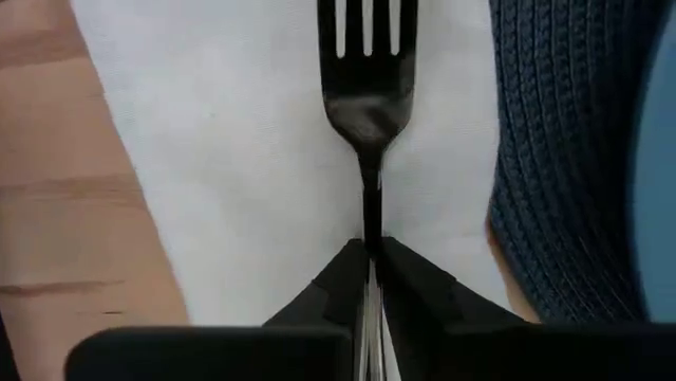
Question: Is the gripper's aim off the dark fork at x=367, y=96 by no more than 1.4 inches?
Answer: No.

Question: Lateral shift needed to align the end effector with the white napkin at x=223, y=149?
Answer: 2.1 inches left.

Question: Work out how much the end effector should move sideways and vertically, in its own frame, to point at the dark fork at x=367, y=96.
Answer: 0.1 inches left, 1.9 inches up.

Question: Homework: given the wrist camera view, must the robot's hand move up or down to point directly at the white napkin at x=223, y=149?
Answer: Up.

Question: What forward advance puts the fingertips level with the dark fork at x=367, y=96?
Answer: 0.4 inches.

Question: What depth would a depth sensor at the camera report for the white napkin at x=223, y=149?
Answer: 4.9 inches.

